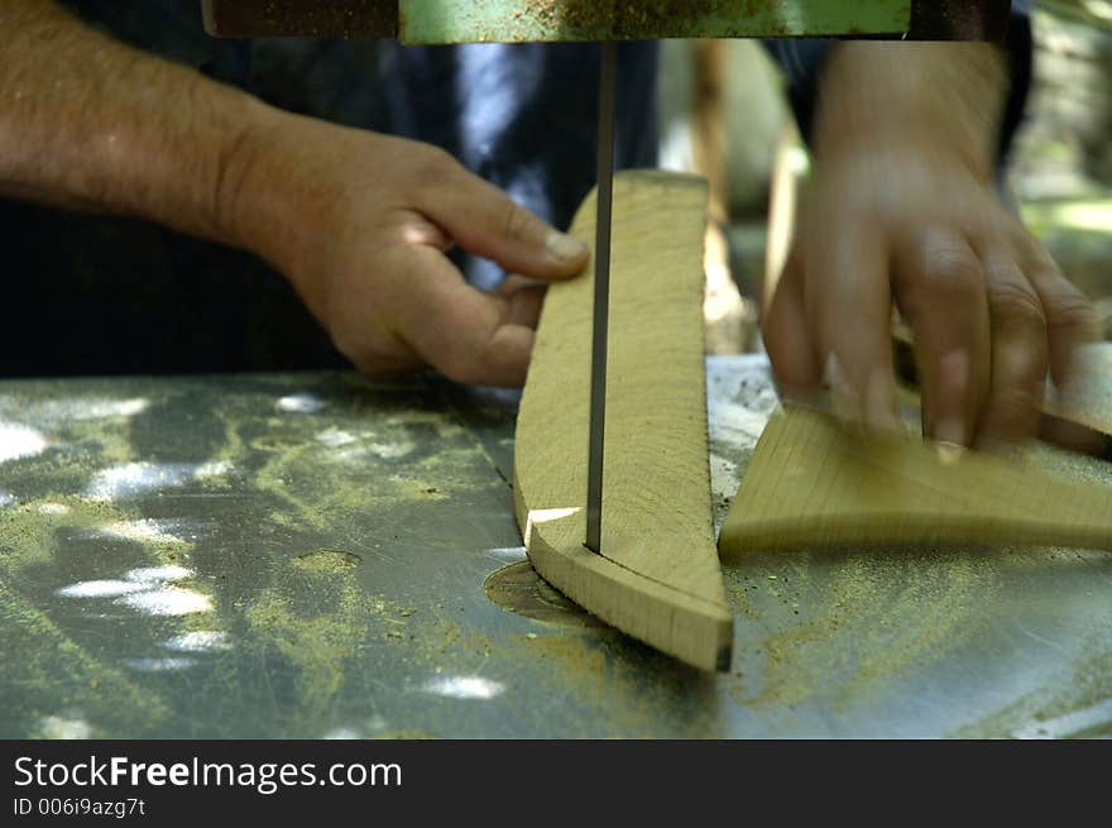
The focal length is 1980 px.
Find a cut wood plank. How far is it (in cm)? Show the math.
Location: (640, 432)
Endpoints: (628, 175), (636, 637)
Apparent span = sqrt((636 - 628)**2 + (637 - 175)**2) = 462 px
True span ~ 19.0 cm
Depth = focal length * true span / apparent span = 1980 * 19.0 / 462 = 81.4 cm
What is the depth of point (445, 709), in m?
0.644
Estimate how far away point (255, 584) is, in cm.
72.4
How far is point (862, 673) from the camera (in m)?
0.670
